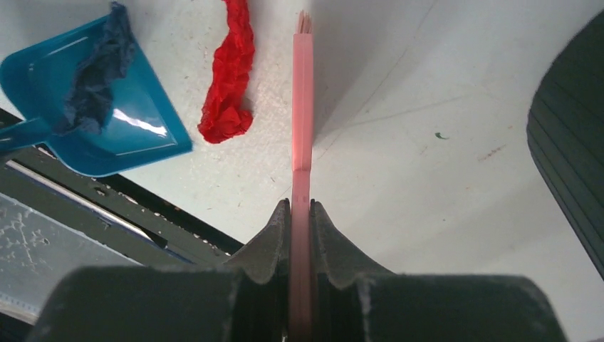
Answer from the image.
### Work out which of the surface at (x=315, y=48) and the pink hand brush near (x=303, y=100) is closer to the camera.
The pink hand brush near (x=303, y=100)

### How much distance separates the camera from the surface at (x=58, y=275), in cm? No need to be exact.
50 cm

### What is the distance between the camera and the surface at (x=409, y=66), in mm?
225 mm

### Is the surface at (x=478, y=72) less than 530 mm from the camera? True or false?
True

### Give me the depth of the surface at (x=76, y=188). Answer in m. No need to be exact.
0.37 m

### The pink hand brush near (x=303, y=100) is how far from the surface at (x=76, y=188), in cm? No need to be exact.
36 cm

